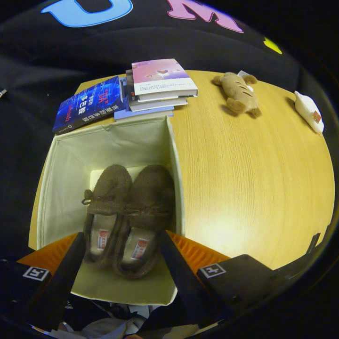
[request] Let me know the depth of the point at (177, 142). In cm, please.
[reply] 39.5
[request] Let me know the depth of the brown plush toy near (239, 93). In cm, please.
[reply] 38.0
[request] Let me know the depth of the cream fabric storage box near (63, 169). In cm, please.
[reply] 24.4
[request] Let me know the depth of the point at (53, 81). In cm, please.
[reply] 53.4
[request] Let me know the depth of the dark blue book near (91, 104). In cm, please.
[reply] 39.2
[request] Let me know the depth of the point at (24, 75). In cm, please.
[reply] 38.1
